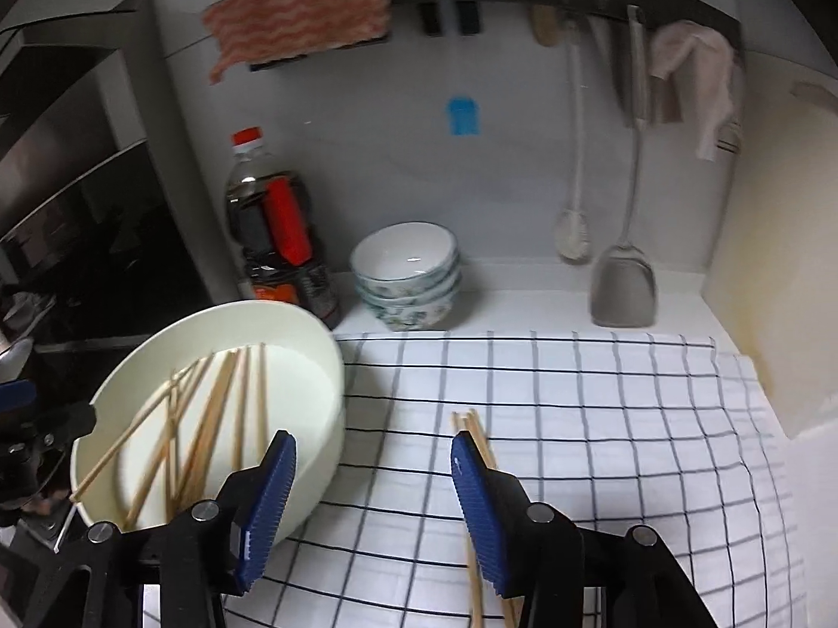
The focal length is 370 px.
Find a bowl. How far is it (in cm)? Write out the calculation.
Pixel: (399, 261)
Edge pixels: (351, 266), (457, 253)
Span in the image = √((457 − 351)² + (266 − 253)²) = 107 px
Physical span ≈ 11.3 cm
Distance = focal length × physical span ÷ span in the image = 370 × 11.3 ÷ 107 = 39.1 cm
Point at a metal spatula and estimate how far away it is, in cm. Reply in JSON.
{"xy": [625, 282], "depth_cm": 33.5}
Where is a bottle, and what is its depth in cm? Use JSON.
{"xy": [266, 196], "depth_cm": 34.2}
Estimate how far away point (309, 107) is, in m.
0.35
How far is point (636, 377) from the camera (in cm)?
31.1
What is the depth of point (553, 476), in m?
0.27
